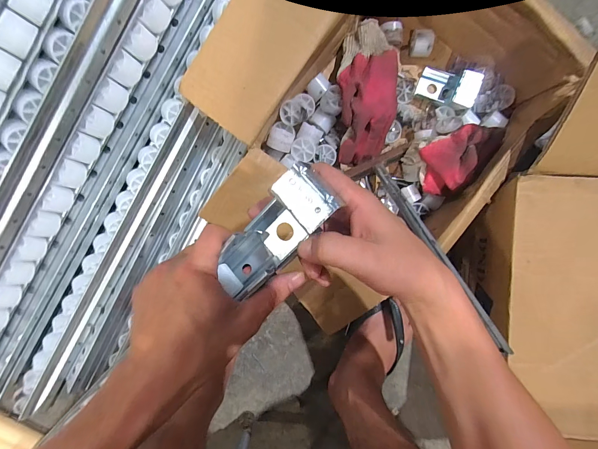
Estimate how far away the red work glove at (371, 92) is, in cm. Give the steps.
Endpoints: (366, 19), (366, 160)
Real size: about 20.5 cm
Size in the image = 160 - 19 = 141 px
Focal length: about 300 px
Distance from the camera = focal length * real size / size in the image = 300 * 20.5 / 141 = 43.6 cm
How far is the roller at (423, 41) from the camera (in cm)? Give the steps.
Endpoints: (422, 28), (422, 57)
Real size: about 4.4 cm
Size in the image = 57 - 28 = 29 px
Distance from the camera = focal length * real size / size in the image = 300 * 4.4 / 29 = 45.5 cm
